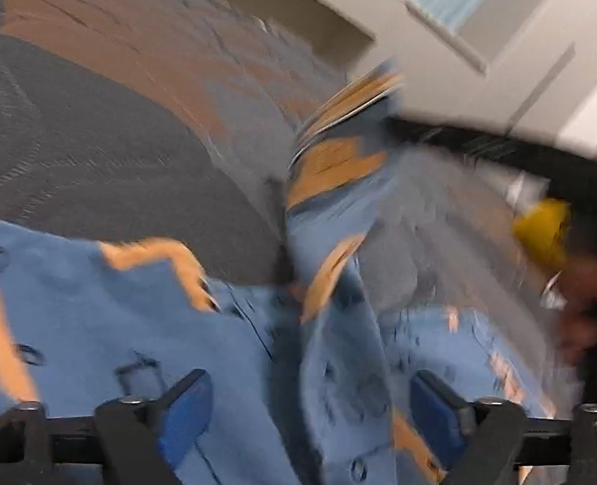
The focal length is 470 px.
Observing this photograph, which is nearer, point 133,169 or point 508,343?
point 133,169

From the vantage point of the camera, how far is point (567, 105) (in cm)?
191.8

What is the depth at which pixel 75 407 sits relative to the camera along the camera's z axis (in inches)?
5.34

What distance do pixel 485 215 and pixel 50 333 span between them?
977 millimetres

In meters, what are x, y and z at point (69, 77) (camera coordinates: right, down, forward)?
(-0.184, -0.134, 0.331)

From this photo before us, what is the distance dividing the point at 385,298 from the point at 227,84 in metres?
0.345

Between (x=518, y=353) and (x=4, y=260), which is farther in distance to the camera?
(x=518, y=353)

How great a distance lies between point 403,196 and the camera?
63.8 centimetres

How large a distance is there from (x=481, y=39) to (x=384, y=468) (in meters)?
2.169

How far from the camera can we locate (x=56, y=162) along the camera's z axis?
0.810ft

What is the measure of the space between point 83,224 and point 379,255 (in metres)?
0.275

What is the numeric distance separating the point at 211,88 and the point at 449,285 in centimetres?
34.1

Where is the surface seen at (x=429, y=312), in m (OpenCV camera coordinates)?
(0.108, 0.057, 0.373)

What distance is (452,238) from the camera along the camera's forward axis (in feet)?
2.124

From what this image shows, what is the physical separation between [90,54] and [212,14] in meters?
0.586

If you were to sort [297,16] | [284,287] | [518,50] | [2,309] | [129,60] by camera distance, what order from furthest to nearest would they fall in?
[297,16] > [518,50] > [129,60] > [284,287] > [2,309]

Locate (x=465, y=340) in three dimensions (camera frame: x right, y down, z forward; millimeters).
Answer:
(131, 77, 350)

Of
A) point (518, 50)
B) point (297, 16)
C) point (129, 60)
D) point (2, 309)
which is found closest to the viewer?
point (2, 309)

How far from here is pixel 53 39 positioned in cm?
36.8

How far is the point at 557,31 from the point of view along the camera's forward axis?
5.552 ft

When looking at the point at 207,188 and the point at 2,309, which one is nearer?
the point at 2,309

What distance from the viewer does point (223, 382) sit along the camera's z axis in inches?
7.18

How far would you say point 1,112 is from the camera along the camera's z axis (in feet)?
0.807
